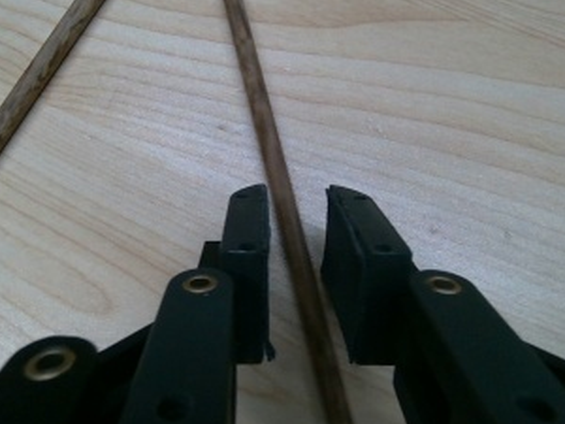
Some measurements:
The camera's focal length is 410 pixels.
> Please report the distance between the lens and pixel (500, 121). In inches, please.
5.1 in
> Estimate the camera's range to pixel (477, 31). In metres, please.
0.142 m
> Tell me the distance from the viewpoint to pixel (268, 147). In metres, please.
0.125 m
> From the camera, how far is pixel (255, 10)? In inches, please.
5.6 in
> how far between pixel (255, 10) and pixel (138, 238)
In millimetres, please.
90 mm
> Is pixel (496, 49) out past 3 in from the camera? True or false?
true
